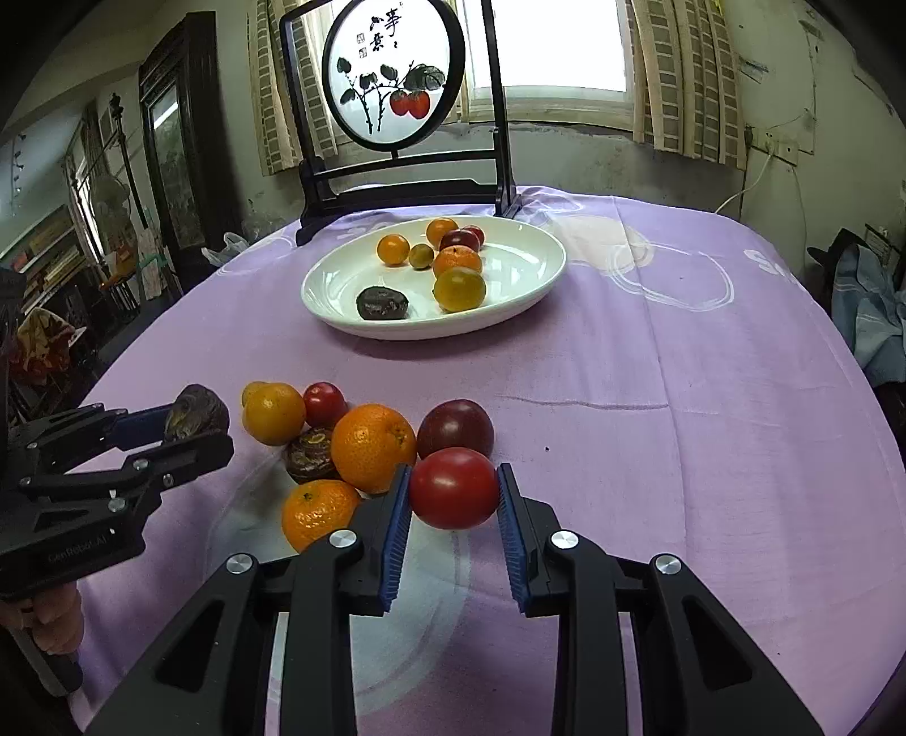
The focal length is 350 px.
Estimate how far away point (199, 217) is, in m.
1.140
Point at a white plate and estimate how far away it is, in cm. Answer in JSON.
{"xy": [524, 259], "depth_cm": 34.8}
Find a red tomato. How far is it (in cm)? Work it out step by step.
Location: (454, 491)
Edges: (409, 488), (498, 488)
Size in pixels = 498 - 409 = 89 px
Physical size ≈ 2.9 cm
Depth = focal length × physical size / size in pixels = 350 × 2.9 / 89 = 11.4 cm
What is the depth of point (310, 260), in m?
0.434
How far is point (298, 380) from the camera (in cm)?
25.6
